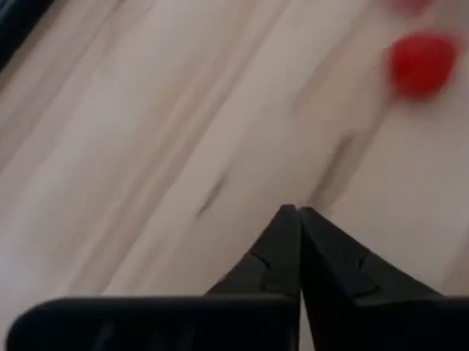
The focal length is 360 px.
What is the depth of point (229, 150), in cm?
16.5
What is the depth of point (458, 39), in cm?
14.6
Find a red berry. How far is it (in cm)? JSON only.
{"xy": [424, 53], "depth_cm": 12.8}
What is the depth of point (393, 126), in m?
0.143
